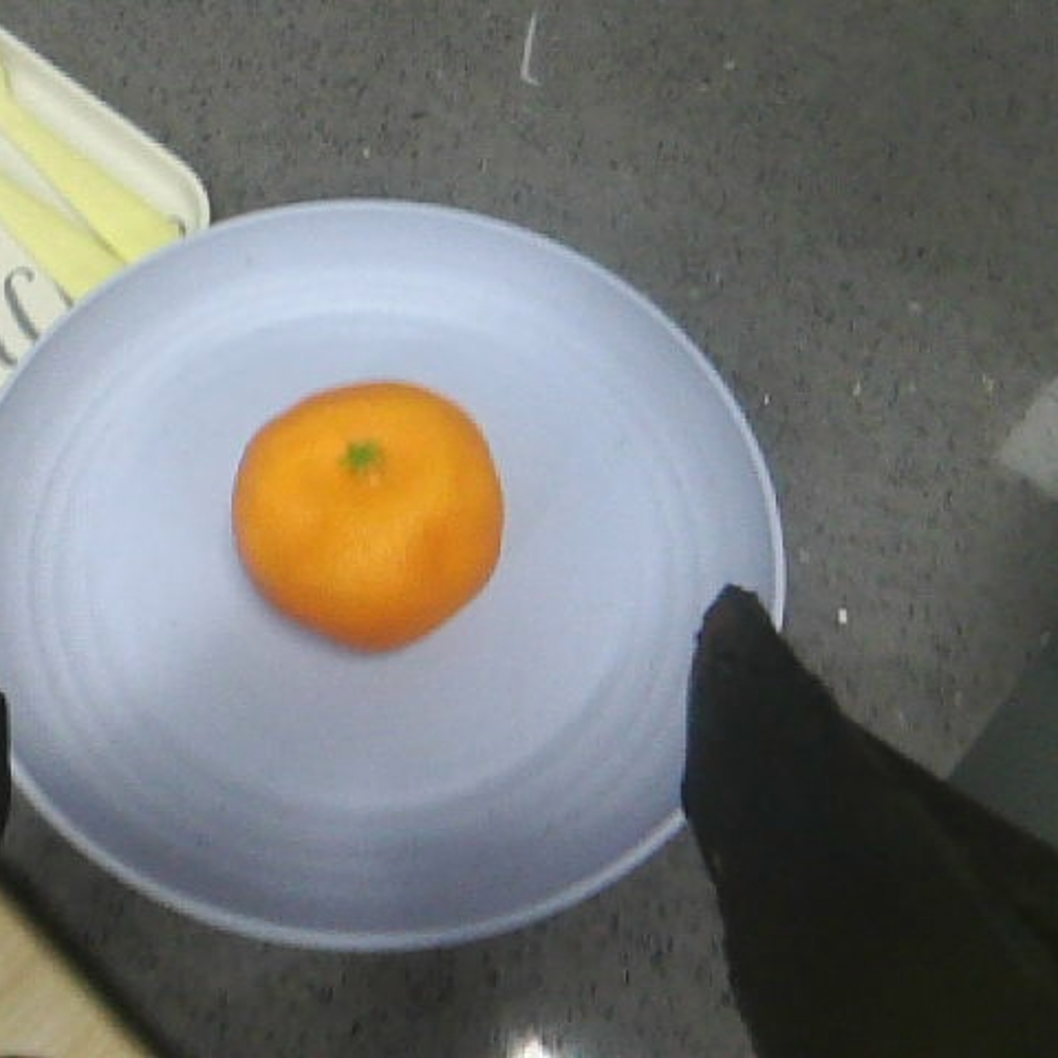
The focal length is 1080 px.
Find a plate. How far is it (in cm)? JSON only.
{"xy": [294, 787], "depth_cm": 28.9}
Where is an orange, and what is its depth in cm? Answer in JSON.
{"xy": [366, 494], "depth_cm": 26.4}
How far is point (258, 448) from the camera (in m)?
0.281
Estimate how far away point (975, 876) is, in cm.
7.1
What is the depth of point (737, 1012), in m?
0.267
